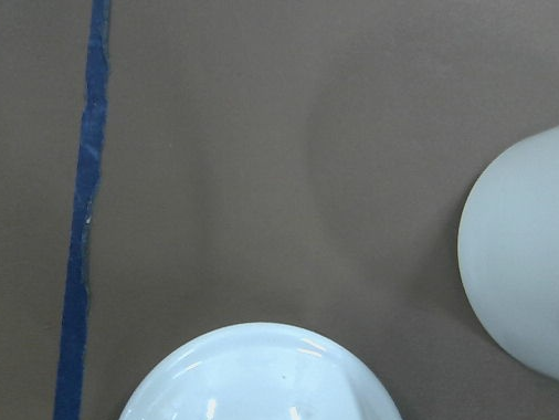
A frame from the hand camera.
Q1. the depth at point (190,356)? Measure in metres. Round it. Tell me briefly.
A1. The estimated depth of point (190,356) from the camera is 0.18 m.

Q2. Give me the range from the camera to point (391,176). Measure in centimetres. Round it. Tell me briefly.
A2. Point (391,176) sits 21 cm from the camera.

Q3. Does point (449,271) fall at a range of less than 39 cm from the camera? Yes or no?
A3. Yes

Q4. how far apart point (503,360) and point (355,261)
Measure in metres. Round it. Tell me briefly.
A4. The distance from point (503,360) to point (355,261) is 0.07 m.

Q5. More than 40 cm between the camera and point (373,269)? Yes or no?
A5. No

